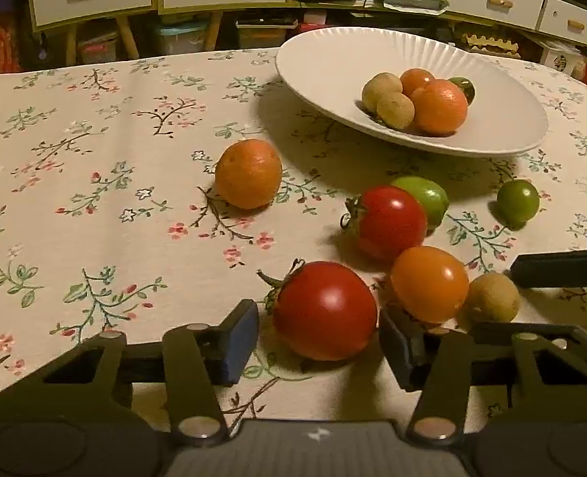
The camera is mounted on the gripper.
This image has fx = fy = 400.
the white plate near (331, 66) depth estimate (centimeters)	30.1
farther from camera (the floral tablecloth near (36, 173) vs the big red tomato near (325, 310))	floral tablecloth
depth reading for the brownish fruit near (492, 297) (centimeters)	15.9
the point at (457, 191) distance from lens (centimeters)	23.5
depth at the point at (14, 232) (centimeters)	18.7
